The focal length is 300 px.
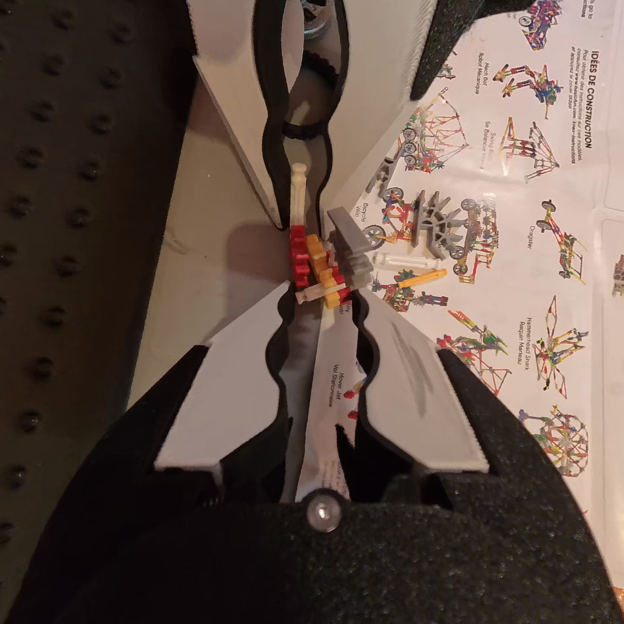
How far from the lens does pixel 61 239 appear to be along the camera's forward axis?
0.14 meters

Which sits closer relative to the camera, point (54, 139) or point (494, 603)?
point (494, 603)

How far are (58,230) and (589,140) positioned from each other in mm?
277

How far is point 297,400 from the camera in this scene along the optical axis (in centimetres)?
15.3

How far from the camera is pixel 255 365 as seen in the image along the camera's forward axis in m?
0.09

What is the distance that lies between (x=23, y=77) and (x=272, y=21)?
0.13 metres

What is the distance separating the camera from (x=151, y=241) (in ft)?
0.50

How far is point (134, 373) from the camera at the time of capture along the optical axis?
152 millimetres

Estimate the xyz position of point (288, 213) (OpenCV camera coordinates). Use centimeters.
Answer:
(-1.0, -4.3, 13.6)

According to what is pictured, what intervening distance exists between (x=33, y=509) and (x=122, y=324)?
0.262ft

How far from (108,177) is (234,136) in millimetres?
70

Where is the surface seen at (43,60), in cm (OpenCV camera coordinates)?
(-11.7, -11.0, 14.2)

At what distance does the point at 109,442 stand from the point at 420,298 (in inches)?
5.50

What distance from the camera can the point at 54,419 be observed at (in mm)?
130

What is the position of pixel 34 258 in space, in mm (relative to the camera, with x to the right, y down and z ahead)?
(-116, -22, 135)

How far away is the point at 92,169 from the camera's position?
0.460 feet

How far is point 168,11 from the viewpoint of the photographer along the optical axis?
150mm

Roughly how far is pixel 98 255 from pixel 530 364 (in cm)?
21.1

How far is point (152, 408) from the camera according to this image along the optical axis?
7.6 centimetres

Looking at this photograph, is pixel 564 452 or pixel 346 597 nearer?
pixel 346 597

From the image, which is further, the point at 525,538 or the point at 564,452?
the point at 564,452
